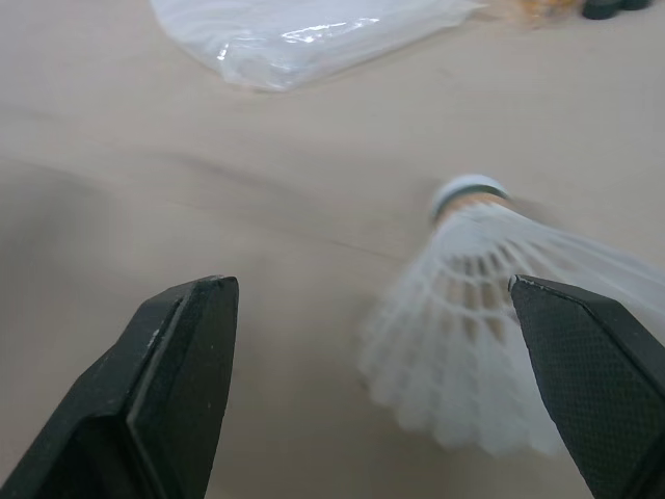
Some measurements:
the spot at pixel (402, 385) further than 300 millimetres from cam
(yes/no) no
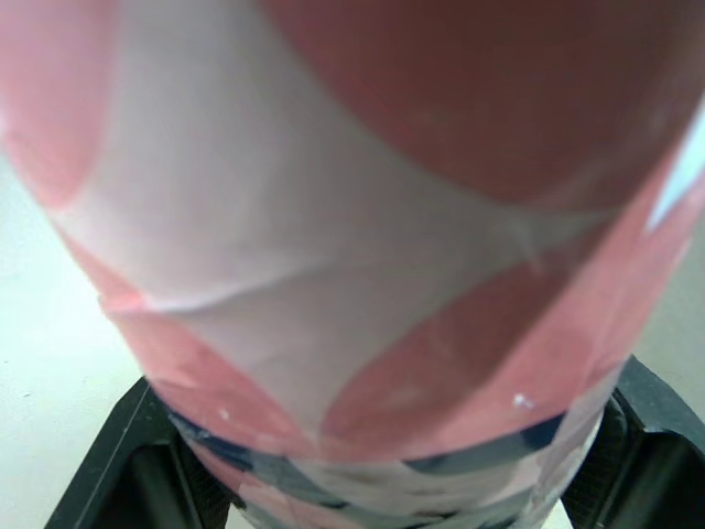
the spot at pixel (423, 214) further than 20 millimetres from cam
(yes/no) yes
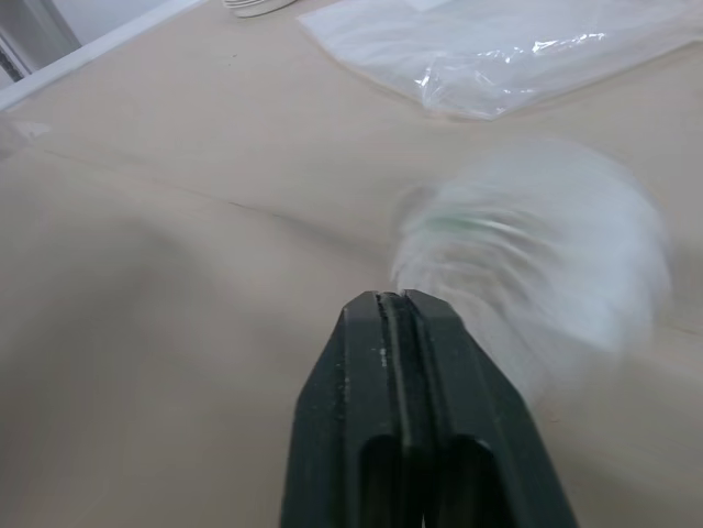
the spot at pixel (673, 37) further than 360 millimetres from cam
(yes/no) no
